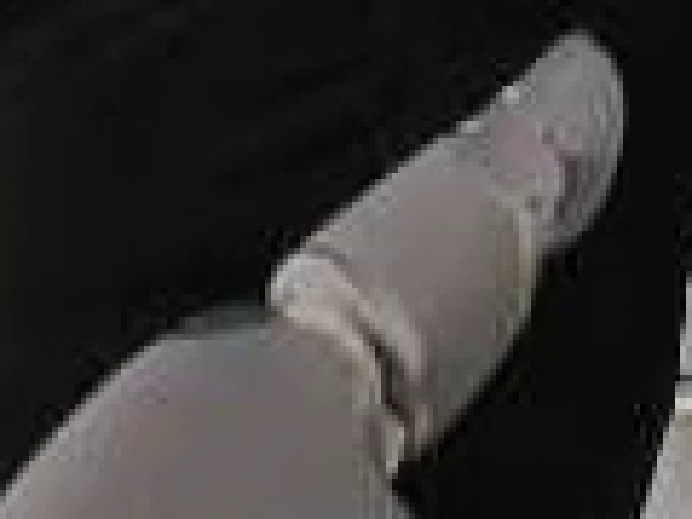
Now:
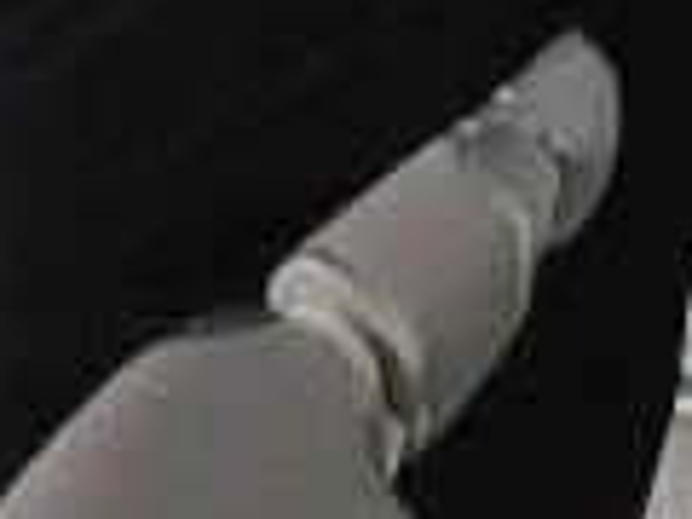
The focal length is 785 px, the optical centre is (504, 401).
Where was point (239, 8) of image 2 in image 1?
[259, 37]
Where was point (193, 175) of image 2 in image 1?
[210, 201]
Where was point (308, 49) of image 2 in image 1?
[327, 80]
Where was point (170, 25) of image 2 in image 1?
[190, 51]
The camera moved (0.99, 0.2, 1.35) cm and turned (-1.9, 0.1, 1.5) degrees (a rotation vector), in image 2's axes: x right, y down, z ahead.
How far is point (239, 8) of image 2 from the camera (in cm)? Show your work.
Same point in image 1: (259, 37)
Lens distortion: too large to triangulate
Estimated depth ≈ 106.3 cm
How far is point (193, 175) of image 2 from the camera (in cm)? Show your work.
Same point in image 1: (210, 201)
Lens distortion: too large to triangulate
Estimated depth ≈ 100.8 cm
